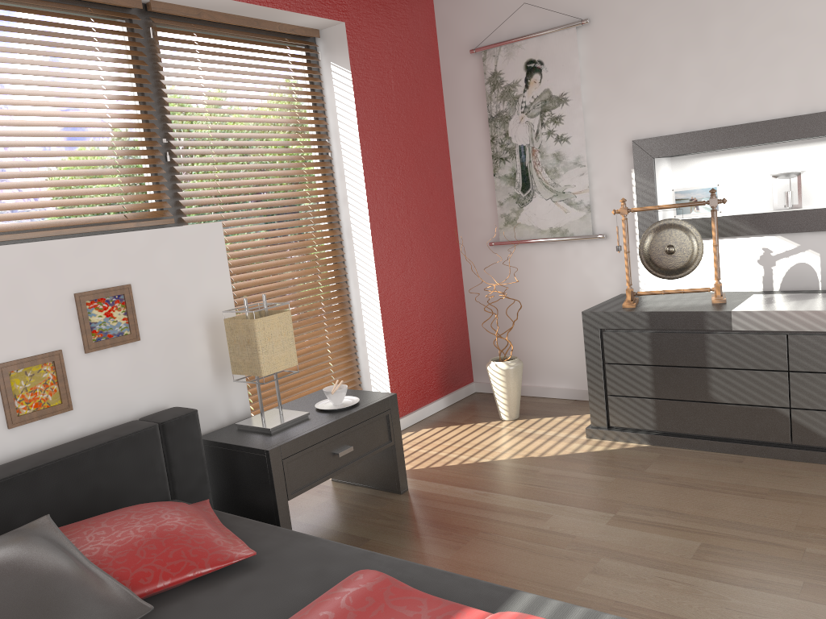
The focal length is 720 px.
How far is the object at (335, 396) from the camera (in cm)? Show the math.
Endpoints: (322, 390), (347, 390)
Physical span ≈ 9.9 cm
Apparent span = 347 - 322 = 25 px
Distance = focal length · physical span / apparent span = 720 · 9.9 / 25 = 285.1 cm
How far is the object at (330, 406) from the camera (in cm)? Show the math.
Endpoints: (314, 407), (360, 400)
Physical span ≈ 18.3 cm
Apparent span = √((360 - 314)² + (407 - 400)²) = 47 px
Distance = focal length · physical span / apparent span = 720 · 18.3 / 47 = 280.3 cm
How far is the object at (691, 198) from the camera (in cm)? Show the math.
Endpoints: (673, 196), (709, 196)
Physical span ≈ 18.0 cm
Apparent span = 709 - 673 = 36 px
Distance = focal length · physical span / apparent span = 720 · 18.0 / 36 = 360.0 cm
